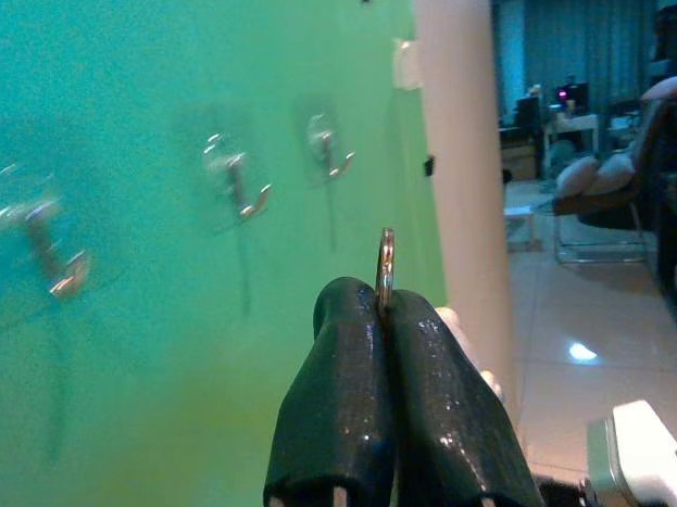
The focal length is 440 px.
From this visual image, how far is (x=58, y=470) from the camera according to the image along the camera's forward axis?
0.13m

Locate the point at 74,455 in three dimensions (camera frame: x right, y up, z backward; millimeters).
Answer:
(-83, -64, -139)

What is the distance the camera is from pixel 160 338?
0.17 metres

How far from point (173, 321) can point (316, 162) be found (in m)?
0.14

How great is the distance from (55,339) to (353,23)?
0.931ft

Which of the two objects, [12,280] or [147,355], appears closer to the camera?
[12,280]

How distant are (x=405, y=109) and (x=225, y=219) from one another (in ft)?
0.89

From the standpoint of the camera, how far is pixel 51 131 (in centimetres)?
13.4

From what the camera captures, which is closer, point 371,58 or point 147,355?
point 147,355

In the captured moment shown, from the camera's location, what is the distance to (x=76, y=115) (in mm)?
141

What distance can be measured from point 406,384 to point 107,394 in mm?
124

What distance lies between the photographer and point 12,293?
12.5cm

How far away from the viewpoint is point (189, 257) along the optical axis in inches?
7.12

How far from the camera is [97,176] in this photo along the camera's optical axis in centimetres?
14.7

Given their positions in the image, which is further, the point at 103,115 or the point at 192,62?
the point at 192,62

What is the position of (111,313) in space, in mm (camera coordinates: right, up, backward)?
(-77, -20, -151)

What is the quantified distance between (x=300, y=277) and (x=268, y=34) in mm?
130

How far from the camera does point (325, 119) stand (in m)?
0.28

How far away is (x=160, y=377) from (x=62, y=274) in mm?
53

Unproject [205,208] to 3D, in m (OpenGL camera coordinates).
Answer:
(-0.057, 0.019, -0.189)

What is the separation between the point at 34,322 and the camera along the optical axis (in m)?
0.13

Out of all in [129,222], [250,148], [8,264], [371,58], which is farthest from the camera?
[371,58]

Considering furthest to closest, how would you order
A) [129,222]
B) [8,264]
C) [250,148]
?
[250,148], [129,222], [8,264]
